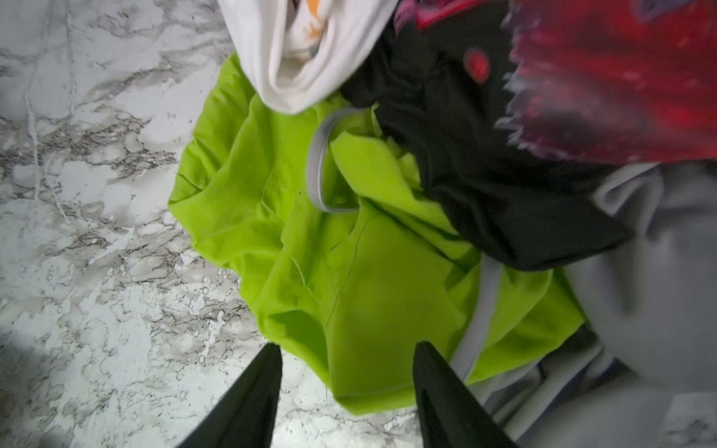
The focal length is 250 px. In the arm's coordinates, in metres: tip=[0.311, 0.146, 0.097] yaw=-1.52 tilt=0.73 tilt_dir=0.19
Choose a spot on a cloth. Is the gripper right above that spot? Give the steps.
Cloth: at (359, 283)
Spot straight below the gripper: (352, 342)
Error right in the picture ≈ 0.004 m
Error up in the picture ≈ 0.026 m
Picture right, in the arm's axes = (cos(yaw), sin(yaw)) = (cos(-1.52), sin(-1.52)) = (0.051, -0.999)
Picture up, in the arm's axes = (-sin(yaw), cos(yaw)) = (0.999, 0.051)
Move = error right · picture right + error up · picture up = 0.004 · (0.051, -0.999) + 0.026 · (0.999, 0.051) = (0.026, -0.003) m
New position = tip + move = (0.311, 0.146) + (0.026, -0.003) = (0.337, 0.143) m
Length of the move = √(0.026² + (-0.003)²) = 0.026 m
Lined up (within 0.02 m)? 0.026 ≥ 0.02, so no
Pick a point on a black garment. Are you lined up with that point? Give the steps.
Black garment: at (514, 199)
Spot straight below the gripper: (352, 342)
Error right in the picture ≈ 0.066 m
Error up in the picture ≈ 0.055 m
Picture right, in the arm's axes = (cos(yaw), sin(yaw)) = (cos(-1.52), sin(-1.52)) = (0.051, -0.999)
Picture up, in the arm's axes = (-sin(yaw), cos(yaw)) = (0.999, 0.051)
Move = error right · picture right + error up · picture up = 0.066 · (0.051, -0.999) + 0.055 · (0.999, 0.051) = (0.058, -0.063) m
New position = tip + move = (0.311, 0.146) + (0.058, -0.063) = (0.369, 0.083) m
Length of the move = √(0.058² + (-0.063)²) = 0.086 m
Lined up (within 0.02 m)? 0.086 ≥ 0.02, so no
